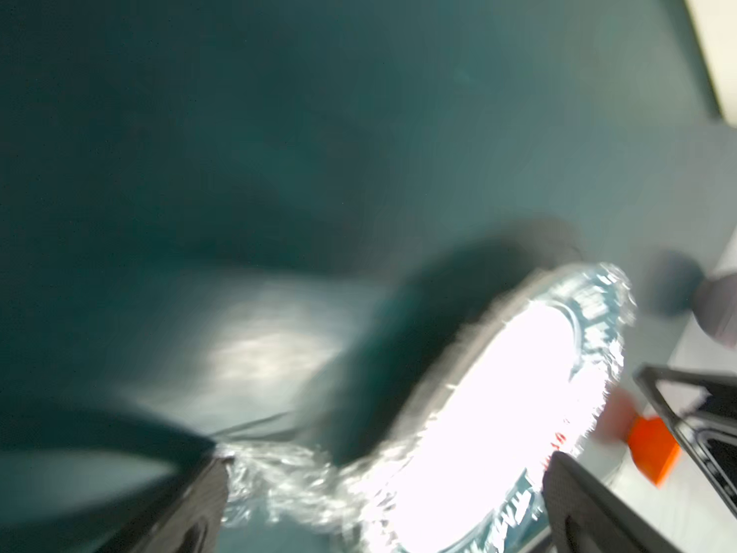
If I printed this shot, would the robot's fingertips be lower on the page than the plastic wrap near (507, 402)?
Yes
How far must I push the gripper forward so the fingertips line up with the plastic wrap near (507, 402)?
71 mm
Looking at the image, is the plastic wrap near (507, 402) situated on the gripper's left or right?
Right
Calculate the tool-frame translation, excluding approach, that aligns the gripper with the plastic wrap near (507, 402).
Right by 64 mm, down by 42 mm
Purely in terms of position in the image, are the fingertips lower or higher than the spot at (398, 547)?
Higher
